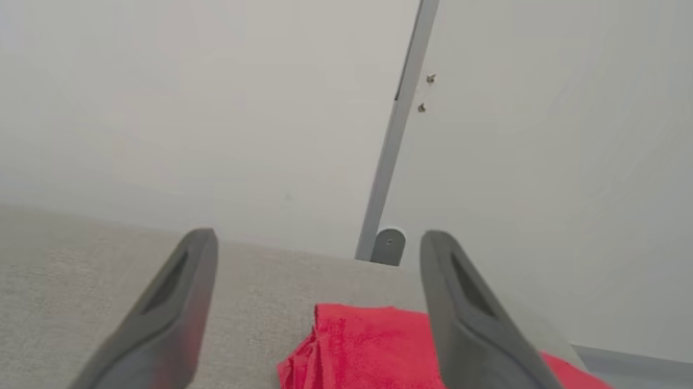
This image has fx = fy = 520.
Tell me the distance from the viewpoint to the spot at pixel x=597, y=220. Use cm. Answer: 74.6 centimetres.
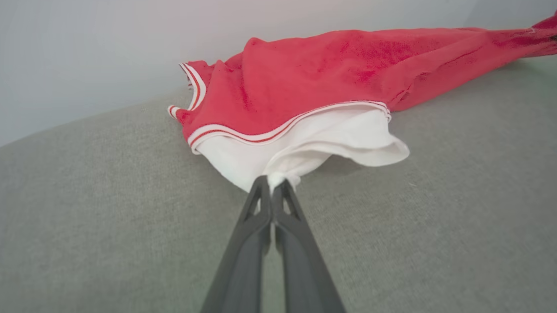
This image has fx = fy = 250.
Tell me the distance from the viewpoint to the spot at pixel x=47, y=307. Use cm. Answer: 17.4 centimetres.
